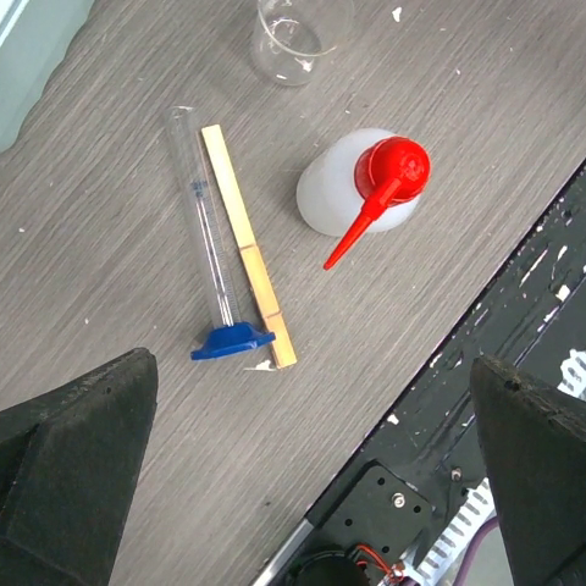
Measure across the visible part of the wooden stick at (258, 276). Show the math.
Physical size ~ 17.4 cm
Endpoints: (210, 126), (287, 365)
Apparent size = sqrt((287 - 210)**2 + (365 - 126)**2) = 251 px
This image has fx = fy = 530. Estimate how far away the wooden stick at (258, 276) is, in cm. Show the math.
Depth = focal length * physical size / apparent size = 530 * 17.4 / 251 = 36.7 cm
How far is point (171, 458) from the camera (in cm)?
38.2
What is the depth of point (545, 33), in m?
0.418
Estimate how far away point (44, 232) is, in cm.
35.1
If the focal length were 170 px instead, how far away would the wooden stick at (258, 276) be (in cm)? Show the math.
Depth = focal length * physical size / apparent size = 170 * 17.4 / 251 = 11.8 cm
